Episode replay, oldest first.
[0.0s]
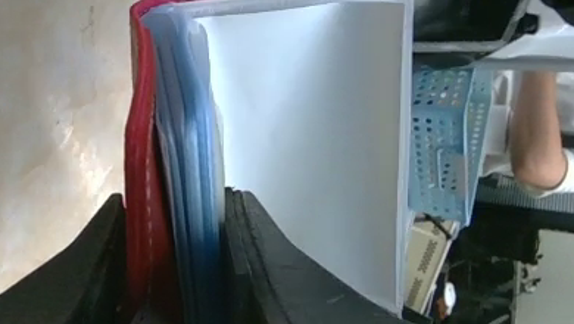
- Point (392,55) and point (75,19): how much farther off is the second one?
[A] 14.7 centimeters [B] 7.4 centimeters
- [B] 7.4 centimeters
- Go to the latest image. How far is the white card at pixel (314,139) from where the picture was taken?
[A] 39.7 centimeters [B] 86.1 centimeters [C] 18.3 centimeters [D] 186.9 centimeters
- [C] 18.3 centimeters
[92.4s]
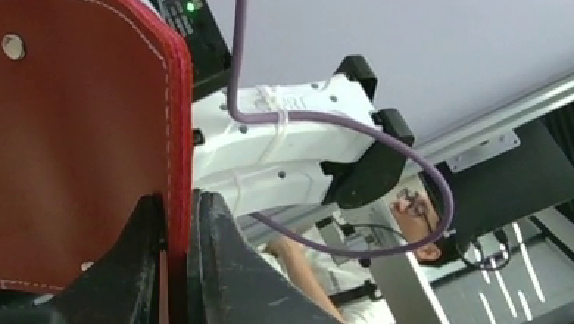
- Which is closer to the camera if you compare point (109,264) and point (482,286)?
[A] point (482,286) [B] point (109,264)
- [B] point (109,264)
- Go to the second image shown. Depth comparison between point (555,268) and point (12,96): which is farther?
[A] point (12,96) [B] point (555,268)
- [B] point (555,268)
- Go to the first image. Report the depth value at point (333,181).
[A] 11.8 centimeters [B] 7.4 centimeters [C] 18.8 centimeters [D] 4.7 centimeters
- [C] 18.8 centimeters
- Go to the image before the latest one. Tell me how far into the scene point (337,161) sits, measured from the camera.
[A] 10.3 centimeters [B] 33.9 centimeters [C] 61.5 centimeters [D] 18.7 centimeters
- [D] 18.7 centimeters
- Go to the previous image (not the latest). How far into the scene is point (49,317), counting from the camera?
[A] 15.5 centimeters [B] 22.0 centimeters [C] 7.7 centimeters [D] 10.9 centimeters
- [C] 7.7 centimeters
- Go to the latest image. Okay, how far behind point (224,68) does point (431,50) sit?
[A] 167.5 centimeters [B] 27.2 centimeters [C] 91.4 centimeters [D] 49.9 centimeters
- [D] 49.9 centimeters
